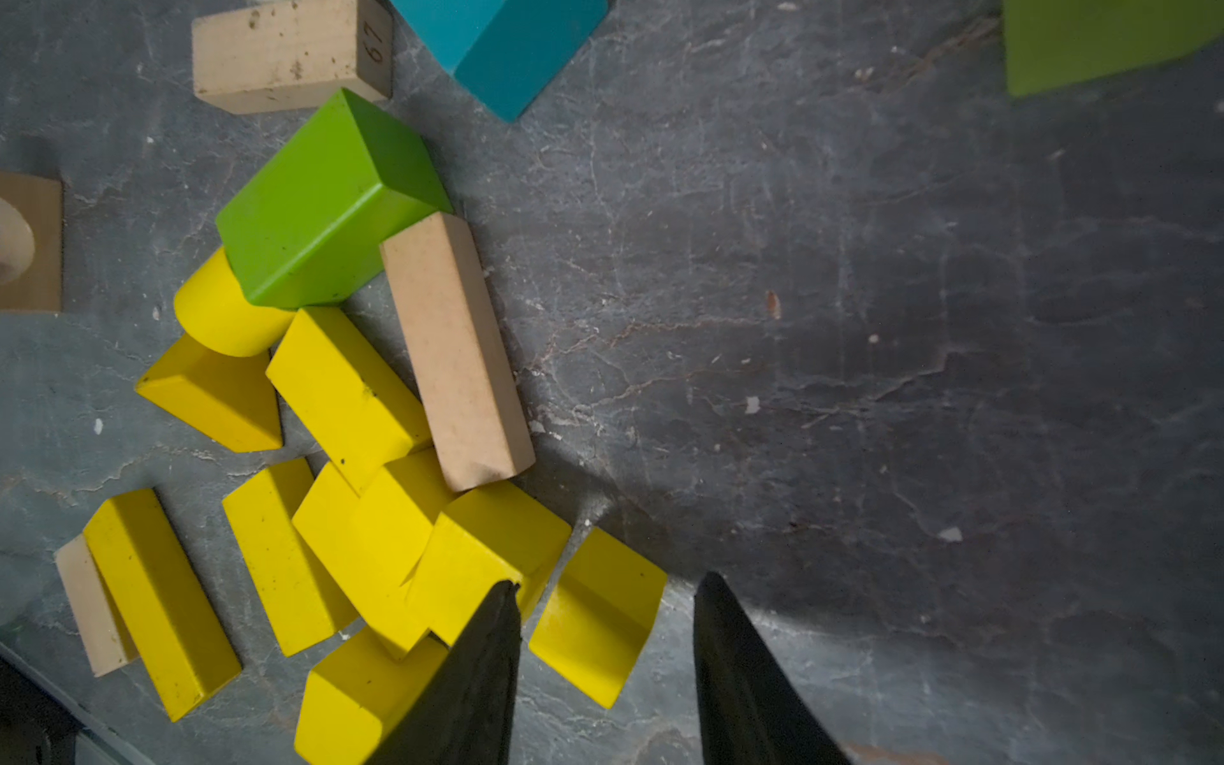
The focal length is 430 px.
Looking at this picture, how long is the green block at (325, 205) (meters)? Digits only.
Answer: 0.068
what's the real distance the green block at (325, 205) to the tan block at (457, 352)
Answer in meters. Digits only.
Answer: 0.051
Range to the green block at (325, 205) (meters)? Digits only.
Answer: 0.118
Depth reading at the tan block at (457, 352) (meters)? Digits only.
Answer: 0.126
